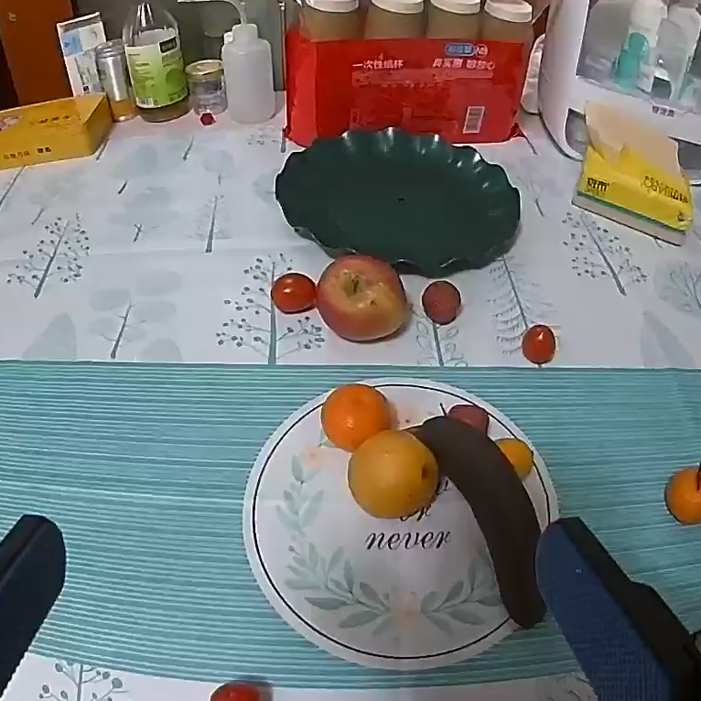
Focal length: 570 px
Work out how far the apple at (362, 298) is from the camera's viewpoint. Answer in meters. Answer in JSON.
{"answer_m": 0.401}

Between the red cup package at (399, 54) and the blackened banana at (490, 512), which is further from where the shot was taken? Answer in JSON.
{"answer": "red cup package"}

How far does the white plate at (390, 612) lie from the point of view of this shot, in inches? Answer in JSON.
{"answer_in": 12.0}

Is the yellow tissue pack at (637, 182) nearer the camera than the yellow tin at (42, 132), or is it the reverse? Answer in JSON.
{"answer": "yellow tissue pack"}

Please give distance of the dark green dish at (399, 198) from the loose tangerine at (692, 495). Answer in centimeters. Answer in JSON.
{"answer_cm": 39.4}

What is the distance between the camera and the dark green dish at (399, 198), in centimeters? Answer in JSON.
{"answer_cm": 55.5}

